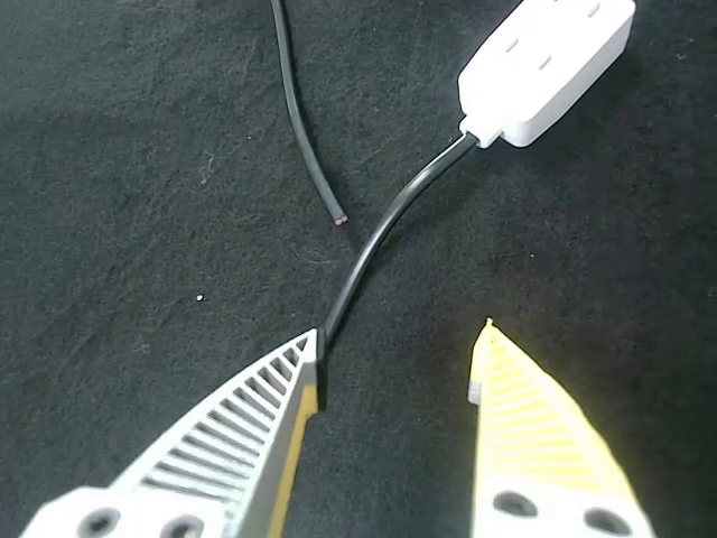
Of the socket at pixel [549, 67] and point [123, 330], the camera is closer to the socket at pixel [549, 67].
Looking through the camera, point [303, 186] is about 181 mm away.
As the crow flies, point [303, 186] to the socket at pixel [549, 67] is 86 mm.
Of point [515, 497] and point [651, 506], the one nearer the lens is point [515, 497].
